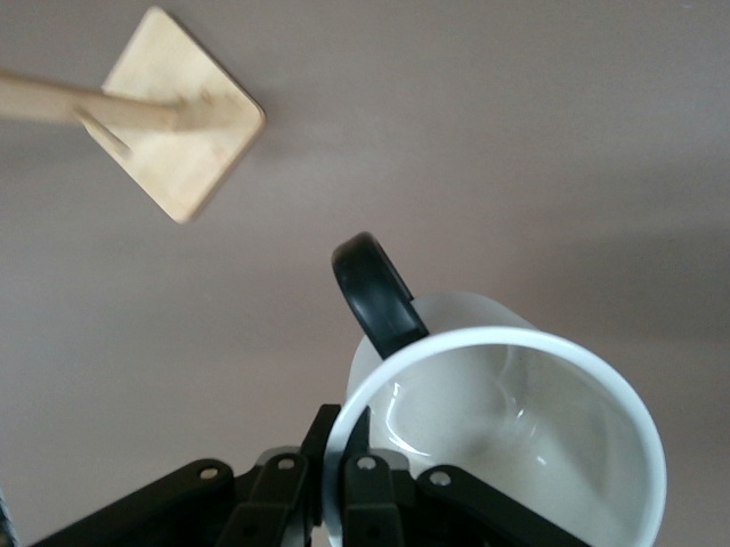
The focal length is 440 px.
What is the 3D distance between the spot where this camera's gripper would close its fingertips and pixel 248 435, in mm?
440

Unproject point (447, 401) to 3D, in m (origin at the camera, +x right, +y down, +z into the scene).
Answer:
(0.034, 0.053, 0.191)

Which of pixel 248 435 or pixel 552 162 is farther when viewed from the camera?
pixel 248 435

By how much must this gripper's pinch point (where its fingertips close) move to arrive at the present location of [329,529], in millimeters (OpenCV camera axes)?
(-1, 8, -42)

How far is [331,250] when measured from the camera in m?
0.47

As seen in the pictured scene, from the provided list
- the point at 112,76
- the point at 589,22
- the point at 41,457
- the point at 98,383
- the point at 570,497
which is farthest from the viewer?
the point at 41,457

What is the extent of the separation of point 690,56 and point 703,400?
0.31m

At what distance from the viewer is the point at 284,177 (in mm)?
464

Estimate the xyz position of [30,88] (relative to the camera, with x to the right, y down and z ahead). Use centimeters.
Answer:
(-23.6, -13.3, 30.6)

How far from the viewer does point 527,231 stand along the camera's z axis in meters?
0.42

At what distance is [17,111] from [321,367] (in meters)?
0.35

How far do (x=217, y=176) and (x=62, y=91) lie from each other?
6.30 inches

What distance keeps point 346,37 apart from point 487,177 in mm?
189

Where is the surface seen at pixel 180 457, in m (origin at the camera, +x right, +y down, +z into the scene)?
(-0.253, 0.242, 0.592)

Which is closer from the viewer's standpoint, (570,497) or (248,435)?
(570,497)

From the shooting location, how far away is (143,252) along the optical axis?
20.77 inches

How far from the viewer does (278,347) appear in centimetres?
51.5

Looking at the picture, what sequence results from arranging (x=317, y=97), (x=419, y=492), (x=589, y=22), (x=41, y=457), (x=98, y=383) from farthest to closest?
(x=41, y=457), (x=98, y=383), (x=317, y=97), (x=589, y=22), (x=419, y=492)

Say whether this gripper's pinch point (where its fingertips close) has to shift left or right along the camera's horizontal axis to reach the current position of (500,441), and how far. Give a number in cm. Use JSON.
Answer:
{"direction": "right", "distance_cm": 6.7}

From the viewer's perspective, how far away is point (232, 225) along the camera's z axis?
491 millimetres

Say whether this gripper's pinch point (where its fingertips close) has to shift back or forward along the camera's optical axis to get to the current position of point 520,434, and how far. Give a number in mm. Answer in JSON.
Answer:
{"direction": "forward", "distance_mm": 21}

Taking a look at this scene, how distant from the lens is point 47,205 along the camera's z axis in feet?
1.78

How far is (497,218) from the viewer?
1.393ft

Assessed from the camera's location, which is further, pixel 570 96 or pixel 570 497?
pixel 570 96

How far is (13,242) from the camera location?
57.0 cm

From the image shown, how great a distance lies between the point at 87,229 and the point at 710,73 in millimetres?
658

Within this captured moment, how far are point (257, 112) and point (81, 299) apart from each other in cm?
34.5
